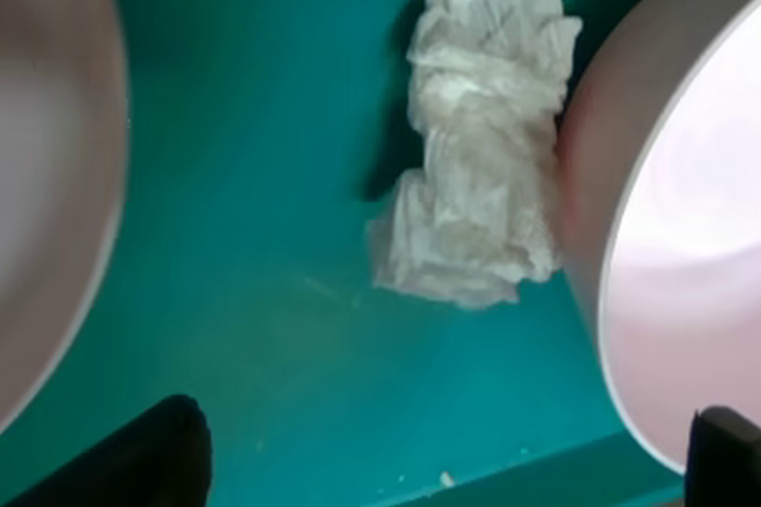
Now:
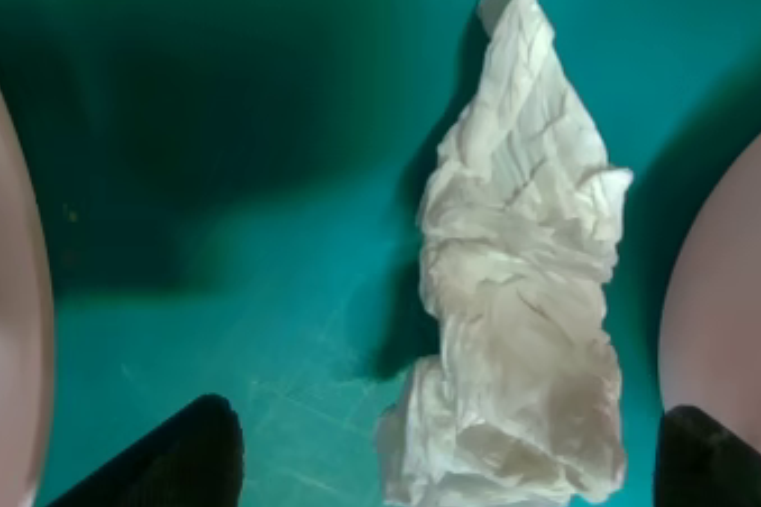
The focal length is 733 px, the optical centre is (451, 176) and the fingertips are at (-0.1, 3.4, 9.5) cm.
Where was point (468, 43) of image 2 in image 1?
out of view
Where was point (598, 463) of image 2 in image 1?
[543, 246]
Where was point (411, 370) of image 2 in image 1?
[398, 182]
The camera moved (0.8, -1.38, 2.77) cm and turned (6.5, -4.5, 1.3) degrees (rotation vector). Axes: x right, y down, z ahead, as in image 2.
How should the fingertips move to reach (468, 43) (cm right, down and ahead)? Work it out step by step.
Match in image 1: out of view, so can't triangulate
Depth by eye ≈ 11.5 cm
Right of the camera = (x − centre x) × depth / focal length = (468 − 451) × 11.5 / 733 = 0.3 cm
Down from the camera = (y − centre y) × depth / focal length = (43 − 176) × 11.5 / 733 = -2.1 cm
From the fingertips = (right, down, depth) − fingertips = (0.3, -2.1, 11.5) − (-0.1, 3.4, 9.5) = (0.4, -5.5, 2.0) cm
Would the fingertips close on that exact spot? no
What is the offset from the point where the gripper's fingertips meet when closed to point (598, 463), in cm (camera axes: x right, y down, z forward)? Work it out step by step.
Match in image 1: (543, 246)
Lens distortion: small
Corrected for the turn = (543, 246) rotated by (-6.5, 4.5, -1.3) degrees = (607, 330)
Shift in y = 330 − 463 = -133 px
Pixels from centre = 330 − 176 = 154 px
Depth = (focal length × move down − pixels from centre × move ahead) / shift = (733 × (-1.38) − 154 × 2.77) / (-133) = (-1011.54 − 426.58) / (-133) = -1438.12 / (-133) = 10.8 cm
Right of the camera = (x − centre x) × depth / focal length = (598 − 451) × 10.8 / 733 = 2.2 cm
Down from the camera = (y − centre y) × depth / focal length = (463 − 176) × 10.8 / 733 = 4.2 cm
From the fingertips = (right, down, depth) − fingertips = (2.2, 4.2, 10.8) − (-0.1, 3.4, 9.5) = (2.3, 0.8, 1.3) cm
Would the fingertips close on that exact spot? maybe
